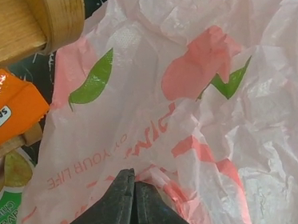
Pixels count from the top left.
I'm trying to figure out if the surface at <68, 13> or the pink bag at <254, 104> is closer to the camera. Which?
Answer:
the surface at <68, 13>
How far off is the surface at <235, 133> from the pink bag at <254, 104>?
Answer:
roughly 2 centimeters
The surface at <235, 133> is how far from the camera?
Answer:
roughly 18 centimeters
